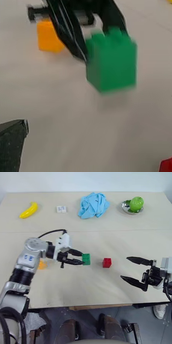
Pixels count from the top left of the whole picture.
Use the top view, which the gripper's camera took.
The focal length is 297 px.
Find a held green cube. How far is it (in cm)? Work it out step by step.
Location: (110, 61)
Edges: (110, 28), (112, 91)
Size in the image = sqrt((112 - 110)^2 + (91 - 28)^2) = 63 px
True size ≈ 5.3 cm
Depth = focal length * true size / size in the image = 297 * 5.3 / 63 = 25.0 cm
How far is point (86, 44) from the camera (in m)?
0.25
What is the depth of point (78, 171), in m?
0.24
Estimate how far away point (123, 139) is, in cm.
27.2
